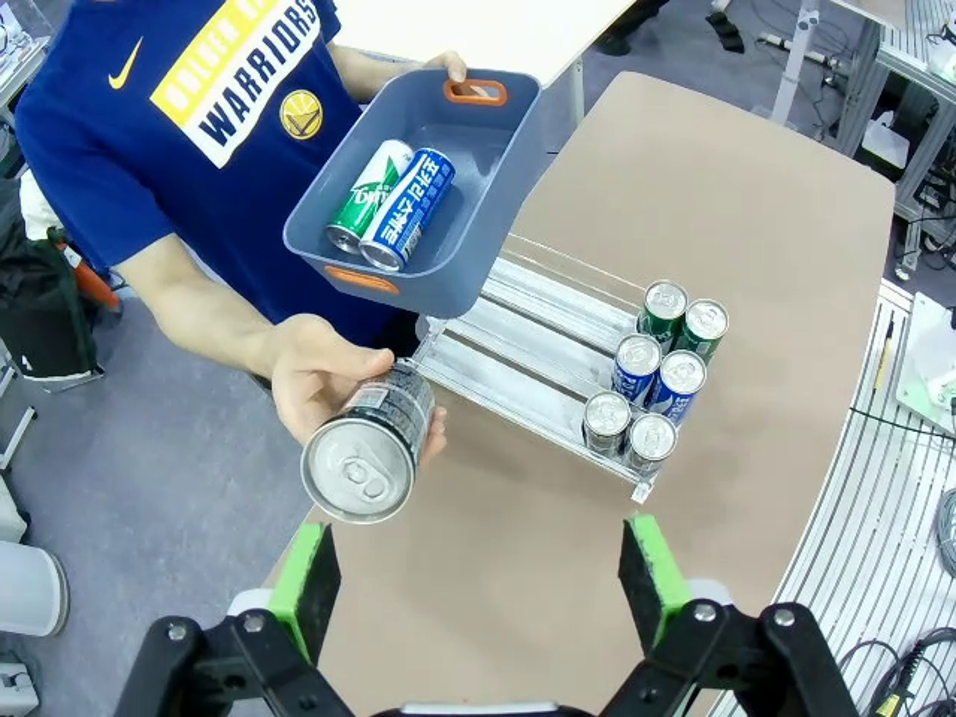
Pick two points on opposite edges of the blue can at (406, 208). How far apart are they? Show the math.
Real span ~ 4.9 cm
Edge pixels: (387, 198), (428, 220)
Span in pixels = sqrt((428 - 387)**2 + (220 - 198)**2) = 47 px
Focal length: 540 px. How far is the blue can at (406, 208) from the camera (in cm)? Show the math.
Depth = focal length * real span / span in pixels = 540 * 4.9 / 47 = 56.3 cm
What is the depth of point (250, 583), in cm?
153.0
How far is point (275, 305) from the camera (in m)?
0.717
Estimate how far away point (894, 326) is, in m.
0.800
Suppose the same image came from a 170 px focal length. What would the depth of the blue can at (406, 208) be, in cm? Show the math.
Depth = focal length * real span / span in pixels = 170 * 4.9 / 47 = 17.7 cm
